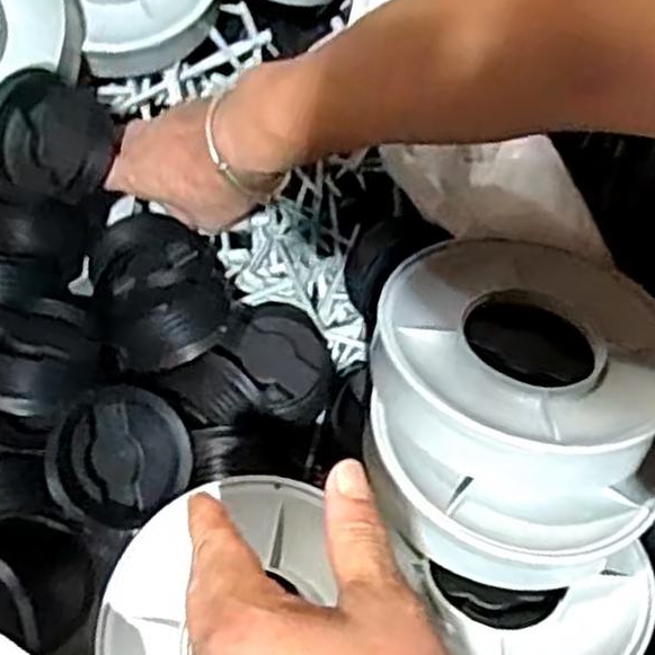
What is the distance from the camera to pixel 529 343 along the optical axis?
17.71 inches

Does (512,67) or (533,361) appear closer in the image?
(512,67)

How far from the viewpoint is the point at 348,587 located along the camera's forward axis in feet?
0.860

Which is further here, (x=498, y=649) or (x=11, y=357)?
(x=11, y=357)

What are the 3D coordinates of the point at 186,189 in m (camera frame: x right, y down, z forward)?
(-0.081, -0.077, 0.508)

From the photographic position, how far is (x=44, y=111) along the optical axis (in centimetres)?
52.5

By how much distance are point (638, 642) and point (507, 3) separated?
300mm

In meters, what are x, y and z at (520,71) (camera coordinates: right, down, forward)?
(0.071, -0.093, 0.330)

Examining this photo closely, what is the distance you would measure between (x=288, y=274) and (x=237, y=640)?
37.2cm

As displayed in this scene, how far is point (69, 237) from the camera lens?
0.525 metres

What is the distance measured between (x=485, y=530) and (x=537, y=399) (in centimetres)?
6.8

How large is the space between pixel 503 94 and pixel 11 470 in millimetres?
301

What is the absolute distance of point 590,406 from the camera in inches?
16.29

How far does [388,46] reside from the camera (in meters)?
0.361

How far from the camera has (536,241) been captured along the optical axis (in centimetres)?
50.7

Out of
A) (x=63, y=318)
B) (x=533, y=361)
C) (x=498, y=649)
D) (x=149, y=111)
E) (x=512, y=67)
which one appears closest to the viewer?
(x=512, y=67)

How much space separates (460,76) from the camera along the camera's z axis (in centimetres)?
34.4

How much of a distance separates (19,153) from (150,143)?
0.085 metres

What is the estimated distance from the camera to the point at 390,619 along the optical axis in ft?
0.816

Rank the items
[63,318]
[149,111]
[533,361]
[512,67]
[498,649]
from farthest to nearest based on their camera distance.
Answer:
1. [149,111]
2. [63,318]
3. [533,361]
4. [498,649]
5. [512,67]

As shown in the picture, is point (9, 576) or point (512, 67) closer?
point (512, 67)

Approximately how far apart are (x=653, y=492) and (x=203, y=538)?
0.823ft

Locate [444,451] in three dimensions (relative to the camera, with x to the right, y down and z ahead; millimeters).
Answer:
(59, 63, 431)
